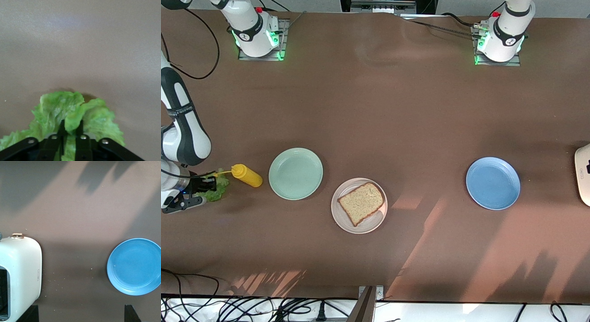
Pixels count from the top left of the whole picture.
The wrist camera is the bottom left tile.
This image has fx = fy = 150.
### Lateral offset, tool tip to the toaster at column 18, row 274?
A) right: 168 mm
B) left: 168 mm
B

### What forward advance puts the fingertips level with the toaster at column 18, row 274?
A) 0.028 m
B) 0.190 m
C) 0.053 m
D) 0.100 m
B

